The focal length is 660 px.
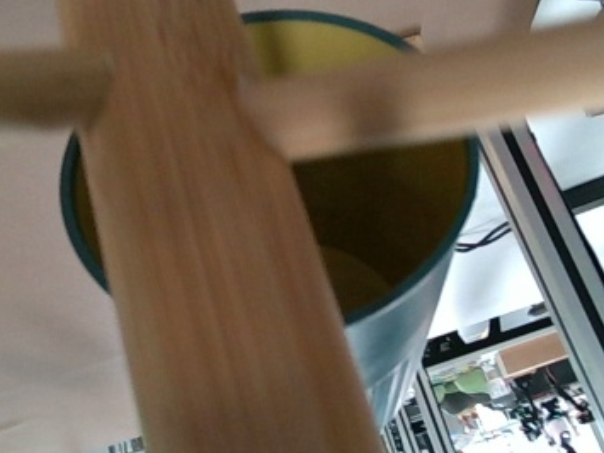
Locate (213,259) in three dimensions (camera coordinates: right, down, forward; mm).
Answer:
(-9, 4, 70)

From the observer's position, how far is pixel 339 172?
171 millimetres

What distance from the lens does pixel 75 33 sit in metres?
0.085

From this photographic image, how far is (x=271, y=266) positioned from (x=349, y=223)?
0.117 metres

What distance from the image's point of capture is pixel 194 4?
0.084 metres

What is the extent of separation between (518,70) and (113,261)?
0.049 m

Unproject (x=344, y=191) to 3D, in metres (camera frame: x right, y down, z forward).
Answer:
(0.011, -0.009, 0.176)

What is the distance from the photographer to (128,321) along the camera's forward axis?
0.235 ft

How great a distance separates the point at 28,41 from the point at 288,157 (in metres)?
0.361

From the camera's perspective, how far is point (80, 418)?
51.79 inches

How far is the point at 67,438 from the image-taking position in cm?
146.5

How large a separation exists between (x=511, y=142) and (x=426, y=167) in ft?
1.549

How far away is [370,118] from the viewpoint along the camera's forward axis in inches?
3.00

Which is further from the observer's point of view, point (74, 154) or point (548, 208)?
point (548, 208)

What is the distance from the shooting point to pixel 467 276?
4.128ft

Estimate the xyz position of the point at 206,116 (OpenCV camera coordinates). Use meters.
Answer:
(-0.011, -0.013, 0.078)

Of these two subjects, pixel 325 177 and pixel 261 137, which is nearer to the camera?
pixel 261 137

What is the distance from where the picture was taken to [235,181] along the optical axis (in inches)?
2.93

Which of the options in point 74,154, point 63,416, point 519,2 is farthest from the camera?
point 63,416

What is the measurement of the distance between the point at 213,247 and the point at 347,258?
0.420ft

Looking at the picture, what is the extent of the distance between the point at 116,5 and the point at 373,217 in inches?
4.18

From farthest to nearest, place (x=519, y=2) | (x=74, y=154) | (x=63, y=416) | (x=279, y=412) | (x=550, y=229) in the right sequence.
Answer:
(x=63, y=416) > (x=550, y=229) > (x=519, y=2) > (x=74, y=154) > (x=279, y=412)

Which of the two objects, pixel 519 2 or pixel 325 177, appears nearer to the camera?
pixel 325 177
